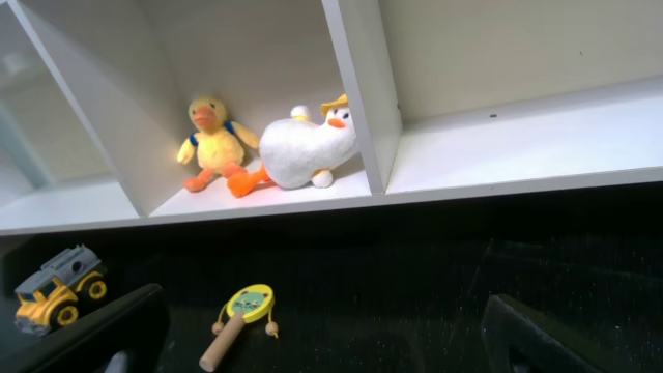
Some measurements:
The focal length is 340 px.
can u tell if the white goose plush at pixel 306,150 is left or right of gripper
Left
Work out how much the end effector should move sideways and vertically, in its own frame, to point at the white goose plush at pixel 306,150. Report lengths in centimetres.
Left by 2.9 cm, down by 5.7 cm
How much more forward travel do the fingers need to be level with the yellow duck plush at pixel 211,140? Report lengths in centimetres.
About 36.9 cm
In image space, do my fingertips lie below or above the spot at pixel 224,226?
Below
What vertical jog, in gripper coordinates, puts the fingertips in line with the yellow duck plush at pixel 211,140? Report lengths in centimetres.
Down by 8.8 cm
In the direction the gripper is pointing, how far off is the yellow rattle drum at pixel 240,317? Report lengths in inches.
About 6.1 in
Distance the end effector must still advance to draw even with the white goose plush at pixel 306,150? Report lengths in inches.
About 10.0 in
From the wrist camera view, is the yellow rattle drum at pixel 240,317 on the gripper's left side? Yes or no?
Yes
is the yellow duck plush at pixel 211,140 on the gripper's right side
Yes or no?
No
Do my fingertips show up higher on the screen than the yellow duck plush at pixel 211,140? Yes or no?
No
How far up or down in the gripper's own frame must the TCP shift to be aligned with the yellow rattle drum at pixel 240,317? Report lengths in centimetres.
Down by 19.2 cm
